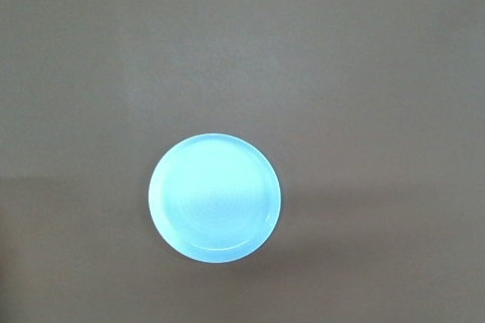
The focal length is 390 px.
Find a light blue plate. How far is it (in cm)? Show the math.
Location: (214, 189)
Opposite edges: (149, 198), (280, 198)
Size in pixels = 280 - 149 = 131 px
Real size ≈ 18.4 cm
Depth = focal length · real size / size in pixels = 390 · 18.4 / 131 = 54.8 cm
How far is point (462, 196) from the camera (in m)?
0.57
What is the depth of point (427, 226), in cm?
58.1
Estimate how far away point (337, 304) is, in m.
0.60
